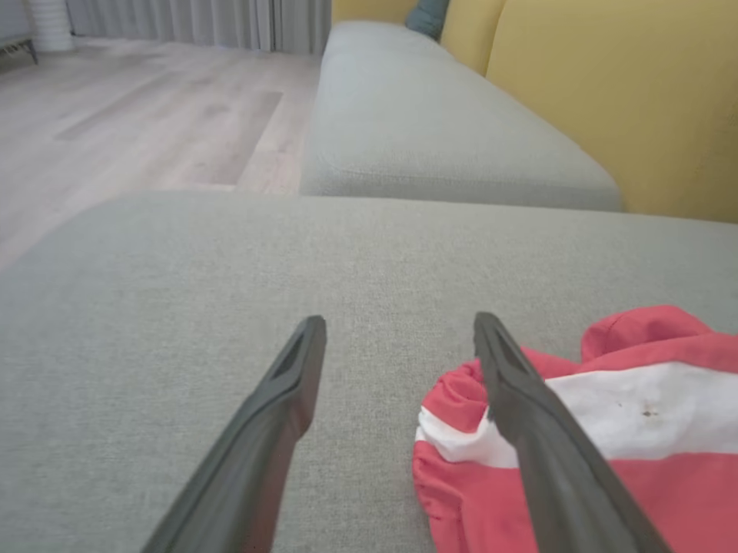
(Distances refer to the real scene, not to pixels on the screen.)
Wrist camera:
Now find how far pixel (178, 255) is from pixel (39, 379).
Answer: about 128 mm
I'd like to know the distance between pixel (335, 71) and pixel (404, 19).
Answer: about 1651 mm
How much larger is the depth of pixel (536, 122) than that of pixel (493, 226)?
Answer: about 446 mm
